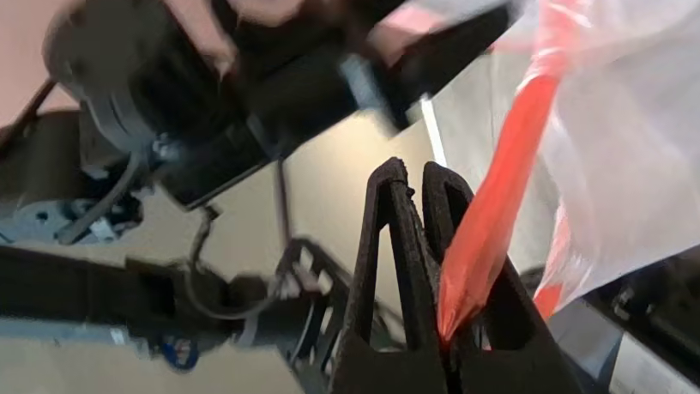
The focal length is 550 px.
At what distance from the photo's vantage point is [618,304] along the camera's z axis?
51.5cm

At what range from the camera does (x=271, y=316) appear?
59.8cm

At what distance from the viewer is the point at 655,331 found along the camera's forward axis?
1.584 feet

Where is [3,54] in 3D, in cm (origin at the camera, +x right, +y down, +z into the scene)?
(-34.4, -14.2, 56.6)

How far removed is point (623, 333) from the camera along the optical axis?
1.621ft

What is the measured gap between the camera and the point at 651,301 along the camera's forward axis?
50.3 centimetres

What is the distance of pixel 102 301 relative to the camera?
0.495m

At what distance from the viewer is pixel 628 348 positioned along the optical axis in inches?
19.40

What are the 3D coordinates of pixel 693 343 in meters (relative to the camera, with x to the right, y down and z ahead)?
(0.295, 0.126, 0.458)

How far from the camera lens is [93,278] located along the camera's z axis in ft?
1.631

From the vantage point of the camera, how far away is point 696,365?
45.0 centimetres
